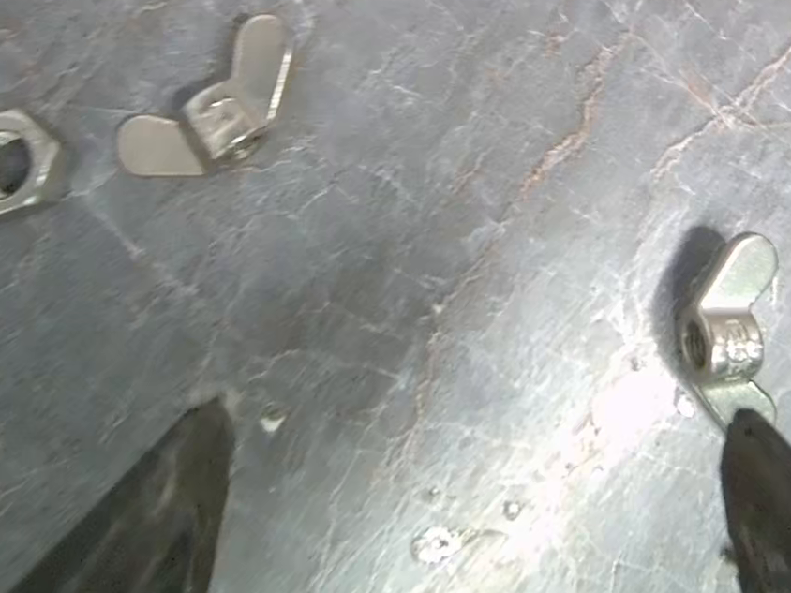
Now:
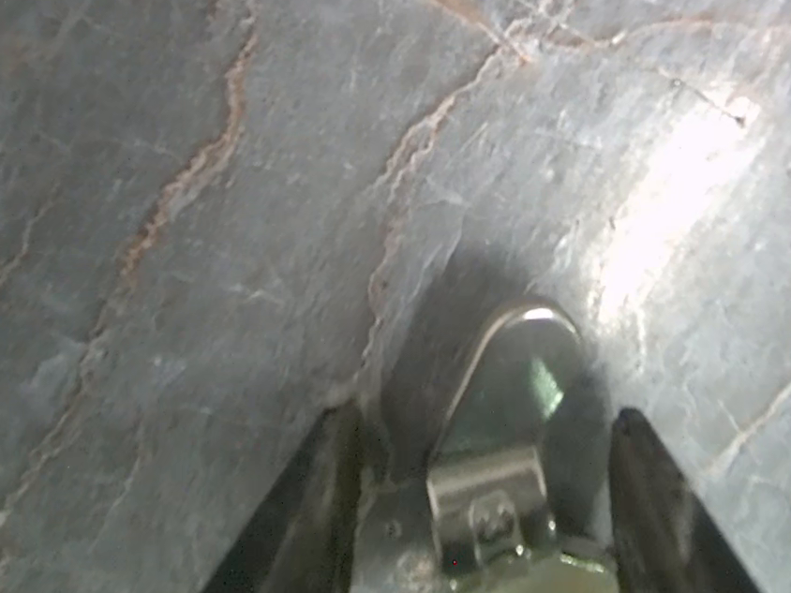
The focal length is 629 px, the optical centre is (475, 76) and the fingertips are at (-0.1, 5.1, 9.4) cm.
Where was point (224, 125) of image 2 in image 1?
[581, 126]
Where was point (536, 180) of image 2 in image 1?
[727, 188]
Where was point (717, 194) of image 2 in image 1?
out of view
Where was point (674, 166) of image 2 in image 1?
out of view
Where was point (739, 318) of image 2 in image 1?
out of view
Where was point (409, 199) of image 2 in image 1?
[664, 184]
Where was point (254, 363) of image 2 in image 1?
[578, 253]
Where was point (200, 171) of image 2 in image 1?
[566, 147]
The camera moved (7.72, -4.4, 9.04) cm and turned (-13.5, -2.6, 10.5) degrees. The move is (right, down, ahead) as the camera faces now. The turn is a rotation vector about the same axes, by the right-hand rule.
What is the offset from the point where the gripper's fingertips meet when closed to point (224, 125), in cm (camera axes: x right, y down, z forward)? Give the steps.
Same point in image 1: (581, 126)
Lens distortion: small
Corrected for the turn = (581, 126) rotated by (13.5, 2.6, -10.5) degrees = (606, -46)
Disparity in x = 606 - 224 = 382 px
Pixels from centre = 606 - 475 = 131 px
Depth = (focal length * move right - pixels from centre * move ahead) / disparity = (629 * 7.72 - 131 * 9.04) / 382 = (4855.88 - 1184.24) / 382 = 3671.64 / 382 = 9.6 cm
Right of the camera = (x - centre x) * depth / focal length = (224 - 475) * 9.6 / 629 = -3.8 cm
Down from the camera = (y - centre y) * depth / focal length = (125 - 76) * 9.6 / 629 = 0.7 cm
From the fingertips = (right, down, depth) - fingertips = (-3.8, 0.7, 9.6) - (-0.1, 5.1, 9.4) = (-3.7, -4.4, 0.2) cm
Between the fingers? no
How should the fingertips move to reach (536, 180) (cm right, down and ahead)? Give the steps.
Same point in image 1: (727, 188)
Lens distortion: small
Corrected for the turn = (727, 188) rotated by (13.5, 2.6, -10.5) degrees = (762, -11)
Disparity in x = 762 - 536 = 226 px
Pixels from centre = 762 - 475 = 287 px
Depth = (focal length * move right - pixels from centre * move ahead) / disparity = (629 * 7.72 - 287 * 9.04) / 226 = (4855.88 - 2594.48) / 226 = 2261.4 / 226 = 10.0 cm
Right of the camera = (x - centre x) * depth / focal length = (536 - 475) * 10.0 / 629 = 1.0 cm
Down from the camera = (y - centre y) * depth / focal length = (180 - 76) * 10.0 / 629 = 1.7 cm
From the fingertips = (right, down, depth) - fingertips = (1.0, 1.7, 10.0) - (-0.1, 5.1, 9.4) = (1.1, -3.4, 0.6) cm
Between the fingers? no
